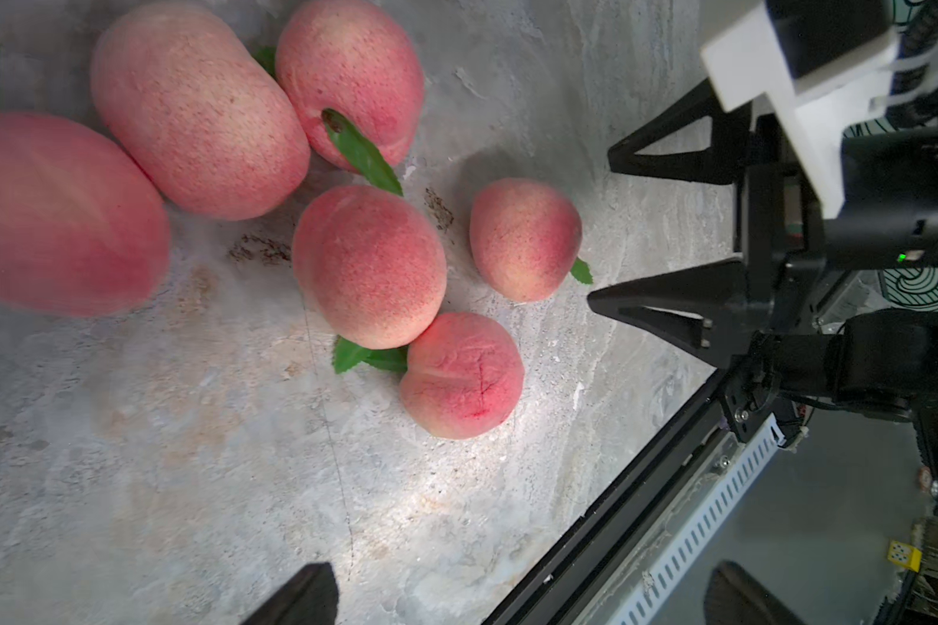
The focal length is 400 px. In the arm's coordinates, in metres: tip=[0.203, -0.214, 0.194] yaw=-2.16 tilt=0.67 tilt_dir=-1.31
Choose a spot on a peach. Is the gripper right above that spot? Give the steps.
Peach: pixel (192, 104)
Spot straight below the gripper: (384, 441)
Error right in the image: about -0.087 m
Error up in the image: about 0.149 m
Image right, in the arm's axes = (cos(yaw), sin(yaw)) = (cos(-2.16), sin(-2.16)) = (-0.556, -0.831)
Image up, in the arm's axes = (-sin(yaw), cos(yaw)) = (0.831, -0.556)
Move = error right * image right + error up * image up = -0.087 * (-0.556, -0.831) + 0.149 * (0.831, -0.556) = (0.172, -0.011) m
Target = tip + move = (0.203, -0.214) + (0.172, -0.011) = (0.375, -0.225) m
Distance to move = sqrt(0.172^2 + (-0.011)^2) = 0.172 m
Lined up (within 0.02 m)? 0.172 >= 0.02, so no
